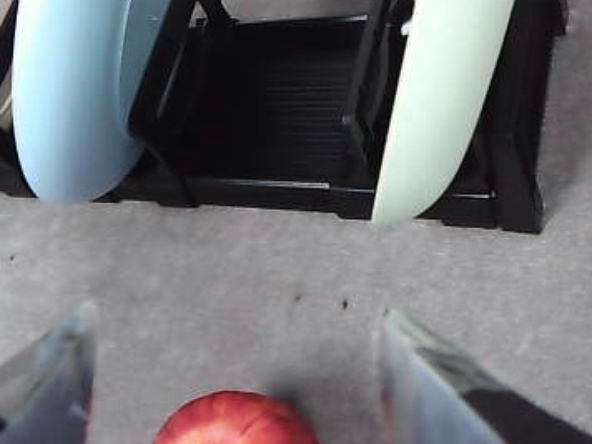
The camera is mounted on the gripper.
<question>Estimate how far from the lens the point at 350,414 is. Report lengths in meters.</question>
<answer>0.334 m</answer>
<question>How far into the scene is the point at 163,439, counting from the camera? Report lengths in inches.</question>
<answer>11.4 in</answer>
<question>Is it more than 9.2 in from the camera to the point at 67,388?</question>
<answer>No</answer>
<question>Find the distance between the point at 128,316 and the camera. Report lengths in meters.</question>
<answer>0.399 m</answer>
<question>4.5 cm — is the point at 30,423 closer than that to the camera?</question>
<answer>No</answer>
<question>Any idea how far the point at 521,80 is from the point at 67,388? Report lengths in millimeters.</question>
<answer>224 mm</answer>
